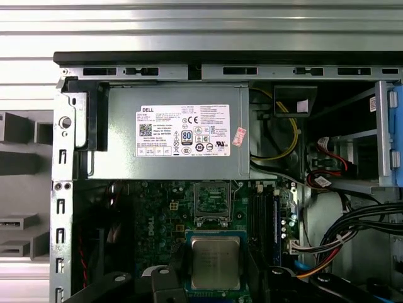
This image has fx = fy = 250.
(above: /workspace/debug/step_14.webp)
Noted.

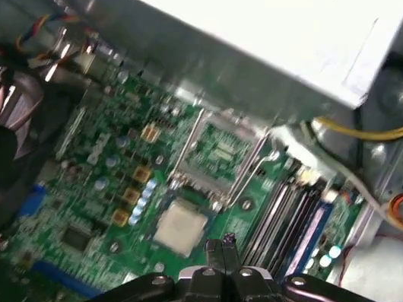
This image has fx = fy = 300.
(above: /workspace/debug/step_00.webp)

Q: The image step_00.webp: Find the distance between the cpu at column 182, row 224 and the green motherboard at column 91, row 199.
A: 7.3 centimeters
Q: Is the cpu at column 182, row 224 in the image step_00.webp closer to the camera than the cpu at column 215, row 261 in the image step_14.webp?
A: no
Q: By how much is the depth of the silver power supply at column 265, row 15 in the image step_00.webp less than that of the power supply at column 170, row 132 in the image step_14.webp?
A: 11.3 centimeters
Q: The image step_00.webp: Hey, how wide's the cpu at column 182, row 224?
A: 3.5 centimeters
